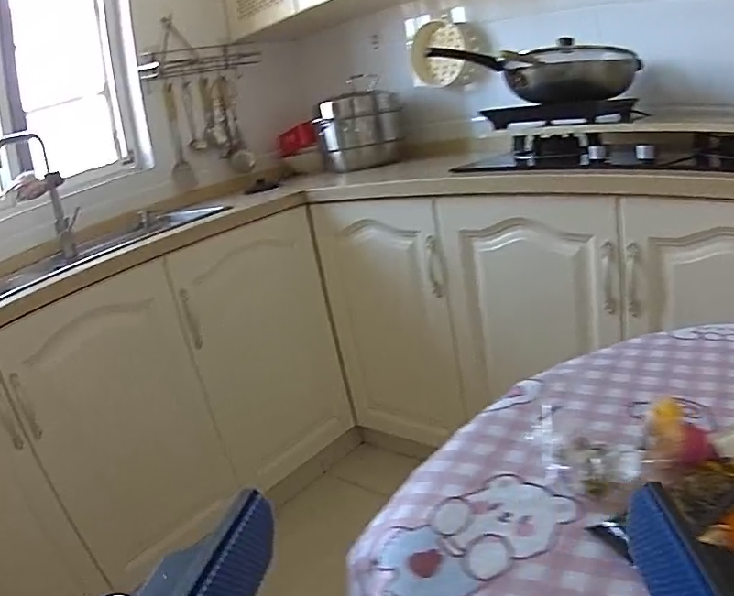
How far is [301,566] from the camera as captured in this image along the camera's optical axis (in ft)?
4.102

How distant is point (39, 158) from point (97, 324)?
2.378 ft

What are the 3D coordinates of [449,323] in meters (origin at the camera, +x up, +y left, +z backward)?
(-0.059, -0.191, -1.302)

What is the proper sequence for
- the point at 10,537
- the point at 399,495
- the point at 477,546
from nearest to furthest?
1. the point at 477,546
2. the point at 399,495
3. the point at 10,537

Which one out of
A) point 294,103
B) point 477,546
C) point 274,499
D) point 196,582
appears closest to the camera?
point 196,582

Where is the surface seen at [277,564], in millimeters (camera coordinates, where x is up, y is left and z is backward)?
(-645, 238, -1269)

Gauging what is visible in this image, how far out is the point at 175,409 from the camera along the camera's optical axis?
123.1 cm

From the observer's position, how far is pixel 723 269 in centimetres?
82.9

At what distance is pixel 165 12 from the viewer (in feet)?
5.510

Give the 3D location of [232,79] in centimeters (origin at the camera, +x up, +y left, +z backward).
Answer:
(79.2, 50.3, -190.3)

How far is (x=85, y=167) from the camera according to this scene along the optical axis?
1719 millimetres

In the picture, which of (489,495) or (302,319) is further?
(302,319)

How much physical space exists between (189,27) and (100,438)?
4.597ft

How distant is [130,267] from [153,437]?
0.380 metres

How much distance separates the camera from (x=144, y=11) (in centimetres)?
162.5

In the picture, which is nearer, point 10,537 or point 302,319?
point 10,537

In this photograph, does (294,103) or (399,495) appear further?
(294,103)

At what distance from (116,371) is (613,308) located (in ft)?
3.347

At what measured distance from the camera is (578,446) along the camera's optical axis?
347 millimetres

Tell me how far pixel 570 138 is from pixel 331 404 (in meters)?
0.969

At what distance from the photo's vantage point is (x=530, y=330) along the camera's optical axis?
115.5 cm

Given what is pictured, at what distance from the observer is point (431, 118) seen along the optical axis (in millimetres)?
1801

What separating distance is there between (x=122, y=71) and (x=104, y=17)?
0.217 metres
